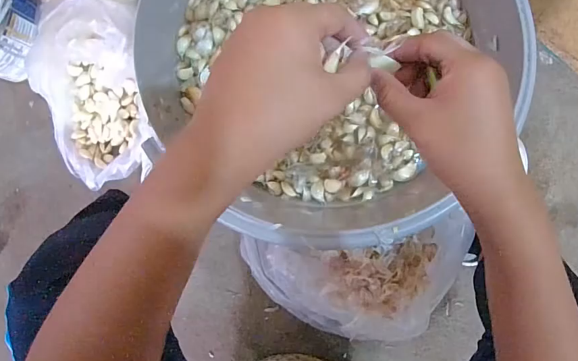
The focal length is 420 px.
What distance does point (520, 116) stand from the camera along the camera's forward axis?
19.99 inches

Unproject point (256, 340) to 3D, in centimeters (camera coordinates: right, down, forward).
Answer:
(-6.7, 29.7, 74.0)

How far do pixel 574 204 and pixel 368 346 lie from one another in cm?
52.4

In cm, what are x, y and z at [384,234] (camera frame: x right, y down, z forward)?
(12.1, 6.9, 52.2)

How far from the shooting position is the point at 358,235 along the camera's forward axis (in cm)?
52.5

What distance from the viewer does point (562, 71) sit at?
710mm

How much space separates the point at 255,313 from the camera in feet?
2.42

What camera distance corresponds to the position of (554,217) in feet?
2.36

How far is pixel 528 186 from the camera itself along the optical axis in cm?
20.4

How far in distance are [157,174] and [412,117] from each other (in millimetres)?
139

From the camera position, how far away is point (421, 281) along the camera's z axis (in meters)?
0.59

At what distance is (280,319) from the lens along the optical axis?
2.431ft

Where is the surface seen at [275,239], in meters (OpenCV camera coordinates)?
(-0.017, 0.074, 0.522)

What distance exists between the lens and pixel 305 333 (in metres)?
0.74
